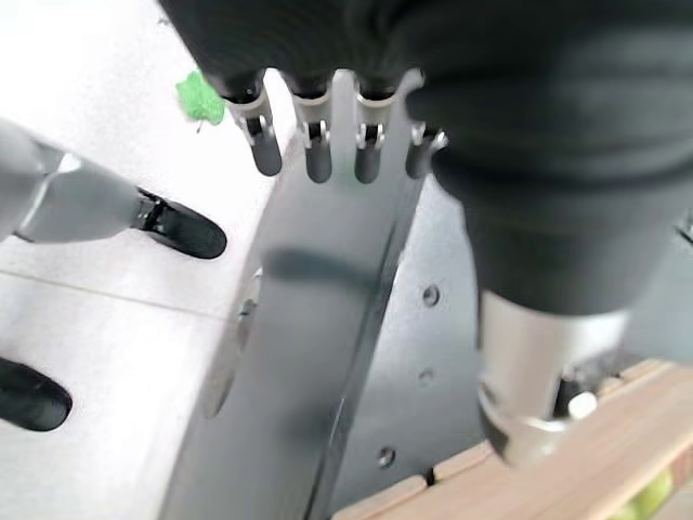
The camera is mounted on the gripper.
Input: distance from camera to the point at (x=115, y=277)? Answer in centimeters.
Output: 52 cm
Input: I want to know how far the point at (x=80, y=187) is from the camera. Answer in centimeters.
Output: 29 cm
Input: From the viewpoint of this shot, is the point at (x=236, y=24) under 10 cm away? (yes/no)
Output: Yes
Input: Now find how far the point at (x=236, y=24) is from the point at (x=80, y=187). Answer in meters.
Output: 0.31 m
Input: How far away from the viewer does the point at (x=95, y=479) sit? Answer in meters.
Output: 0.52 m
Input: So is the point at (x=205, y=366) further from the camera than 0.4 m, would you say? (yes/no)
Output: Yes
